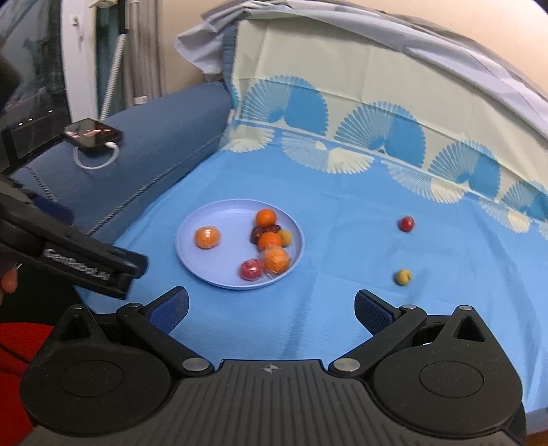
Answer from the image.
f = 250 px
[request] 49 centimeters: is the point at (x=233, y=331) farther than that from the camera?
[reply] No
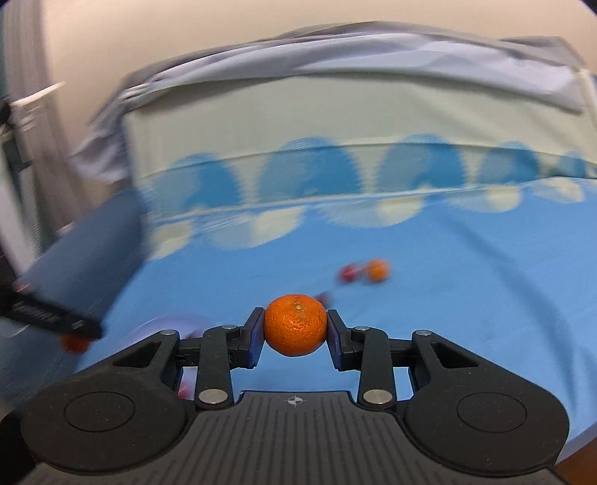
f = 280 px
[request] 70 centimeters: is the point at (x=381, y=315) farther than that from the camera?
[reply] No
